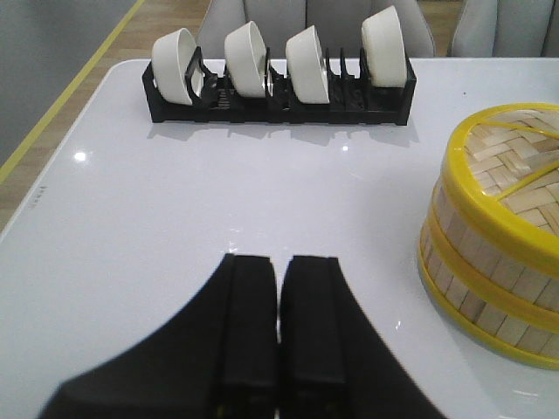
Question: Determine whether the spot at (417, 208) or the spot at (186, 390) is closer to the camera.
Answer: the spot at (186, 390)

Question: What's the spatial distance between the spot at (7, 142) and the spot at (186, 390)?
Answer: roughly 2186 millimetres

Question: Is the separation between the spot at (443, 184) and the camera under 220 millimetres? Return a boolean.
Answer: false

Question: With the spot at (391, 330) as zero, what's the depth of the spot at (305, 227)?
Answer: roughly 98 millimetres

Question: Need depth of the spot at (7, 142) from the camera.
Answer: roughly 1889 millimetres

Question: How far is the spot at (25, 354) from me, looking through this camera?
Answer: roughly 402 millimetres

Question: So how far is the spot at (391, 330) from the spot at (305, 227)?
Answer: roughly 155 millimetres

